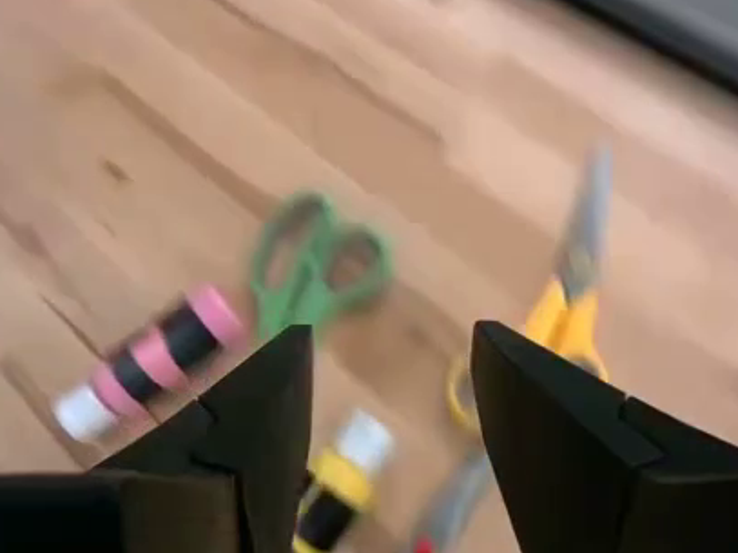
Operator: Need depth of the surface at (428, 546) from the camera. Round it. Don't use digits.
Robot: Twenty-eight centimetres.
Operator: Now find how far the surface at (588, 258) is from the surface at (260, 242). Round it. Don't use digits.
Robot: Eighteen centimetres.
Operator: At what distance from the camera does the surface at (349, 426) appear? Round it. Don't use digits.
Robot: Thirty centimetres.
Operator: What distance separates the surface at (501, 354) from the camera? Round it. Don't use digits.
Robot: Nine centimetres.
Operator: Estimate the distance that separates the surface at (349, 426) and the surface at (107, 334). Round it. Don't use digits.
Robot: Fifteen centimetres.
